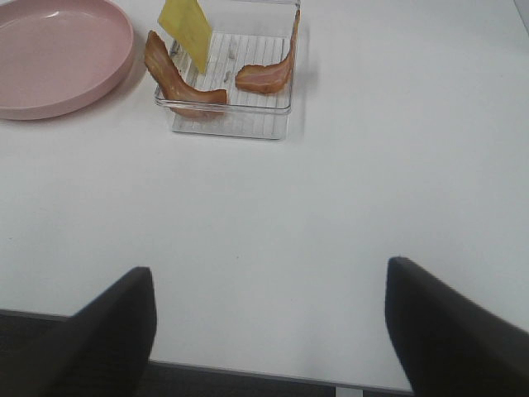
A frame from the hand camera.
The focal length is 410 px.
What left-right shift would put the TCP in line with the cheese at <183, 20>?
Answer:
Left: 8.0 centimetres
how far do I still have to push forward to be even with the bacon strip at <259, 78>
Answer:
36.9 centimetres
aim check on the bacon strip at <259, 78>, tolerance 3 centimetres
Write 1 for yes and 0 for no.
Answer:
1
How far in front of the tool tip does the cheese at <183, 20> sit along the gripper's axis, ignoring sideways offset?
Answer:
38.6 centimetres
